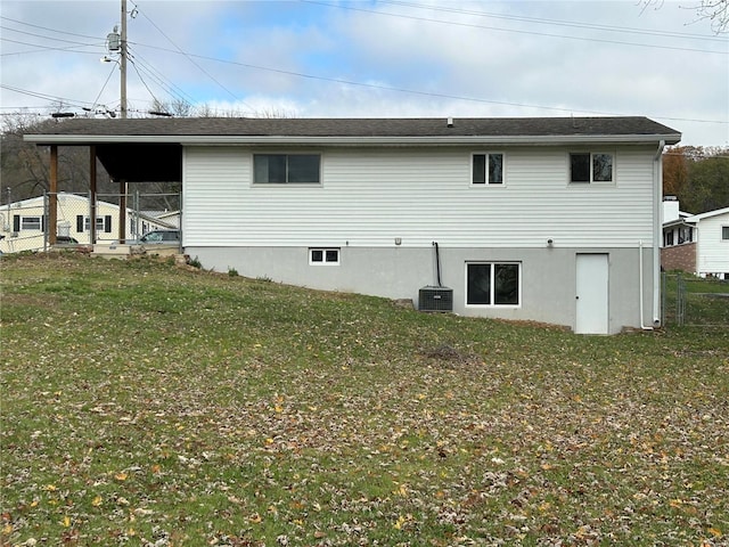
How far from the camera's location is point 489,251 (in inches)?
666

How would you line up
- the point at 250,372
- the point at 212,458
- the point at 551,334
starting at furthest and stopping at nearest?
the point at 551,334 > the point at 250,372 > the point at 212,458

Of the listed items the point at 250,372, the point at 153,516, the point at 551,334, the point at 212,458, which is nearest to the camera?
the point at 153,516

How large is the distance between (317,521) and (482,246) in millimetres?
12811

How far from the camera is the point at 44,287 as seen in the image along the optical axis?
12.6 meters

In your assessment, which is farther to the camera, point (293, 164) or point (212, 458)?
point (293, 164)

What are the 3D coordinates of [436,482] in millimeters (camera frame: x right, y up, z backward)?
(610, -1762, -5688)

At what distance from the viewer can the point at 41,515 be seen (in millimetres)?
4543

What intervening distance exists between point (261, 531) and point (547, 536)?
199 cm

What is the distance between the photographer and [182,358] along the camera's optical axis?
29.9ft

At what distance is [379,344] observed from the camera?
37.2 ft

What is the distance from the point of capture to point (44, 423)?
6270mm

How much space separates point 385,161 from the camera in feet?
55.6

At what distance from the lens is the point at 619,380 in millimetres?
10398

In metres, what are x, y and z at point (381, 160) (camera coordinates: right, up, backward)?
(0.42, 2.85, -16.95)

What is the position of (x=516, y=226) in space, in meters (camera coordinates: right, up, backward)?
(3.79, 1.18, -16.83)

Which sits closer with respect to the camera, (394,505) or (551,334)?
(394,505)

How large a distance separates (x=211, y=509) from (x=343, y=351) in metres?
5.83

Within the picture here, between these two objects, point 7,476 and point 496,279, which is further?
point 496,279

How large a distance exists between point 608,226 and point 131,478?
1422cm

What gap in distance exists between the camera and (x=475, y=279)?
1700cm

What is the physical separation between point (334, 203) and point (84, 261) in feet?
20.2

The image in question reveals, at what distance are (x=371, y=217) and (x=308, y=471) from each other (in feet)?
38.4
